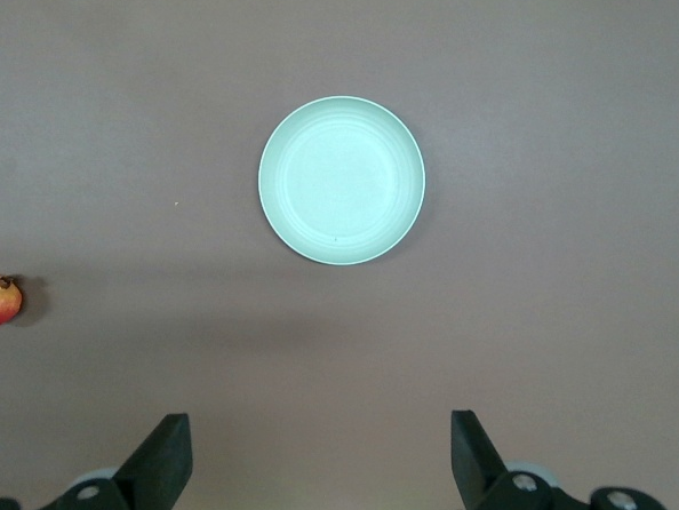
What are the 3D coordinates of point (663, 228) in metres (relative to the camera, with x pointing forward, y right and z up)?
(0.607, 0.456, 0.038)

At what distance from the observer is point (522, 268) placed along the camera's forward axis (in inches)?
24.53

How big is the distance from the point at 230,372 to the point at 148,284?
177 millimetres

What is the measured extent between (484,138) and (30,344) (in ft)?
2.395

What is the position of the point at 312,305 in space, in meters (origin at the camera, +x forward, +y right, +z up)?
(0.644, -0.039, -0.074)

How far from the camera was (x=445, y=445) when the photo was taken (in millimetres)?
662

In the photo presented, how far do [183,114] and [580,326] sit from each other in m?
0.639

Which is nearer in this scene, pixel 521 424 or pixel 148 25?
pixel 148 25

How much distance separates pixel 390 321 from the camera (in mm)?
642

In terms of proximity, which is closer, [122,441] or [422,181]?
[422,181]

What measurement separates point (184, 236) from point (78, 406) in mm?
318

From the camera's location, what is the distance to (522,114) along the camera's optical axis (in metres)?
0.596

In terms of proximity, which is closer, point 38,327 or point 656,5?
point 656,5

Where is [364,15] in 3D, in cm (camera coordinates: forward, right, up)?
(58.9, 3.3, 32.0)

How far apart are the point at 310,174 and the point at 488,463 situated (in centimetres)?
53.6

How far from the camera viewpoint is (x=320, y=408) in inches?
26.11

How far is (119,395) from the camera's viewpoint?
67.5cm

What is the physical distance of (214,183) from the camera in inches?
24.70

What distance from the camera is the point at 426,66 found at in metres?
0.594

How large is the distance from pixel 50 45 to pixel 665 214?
2.898 feet

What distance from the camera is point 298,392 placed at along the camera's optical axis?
0.661 metres
